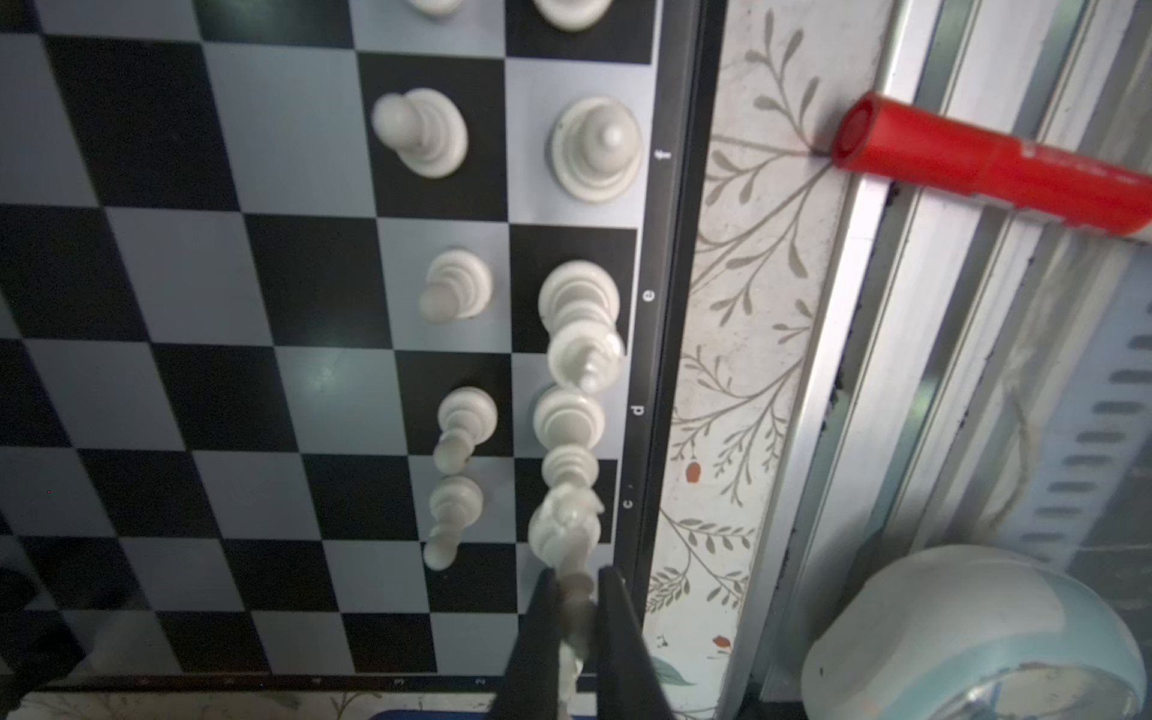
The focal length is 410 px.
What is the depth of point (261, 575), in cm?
13.8
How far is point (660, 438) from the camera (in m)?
0.122
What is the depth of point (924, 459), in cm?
14.6
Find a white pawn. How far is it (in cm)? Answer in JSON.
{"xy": [417, 121], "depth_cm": 7.2}
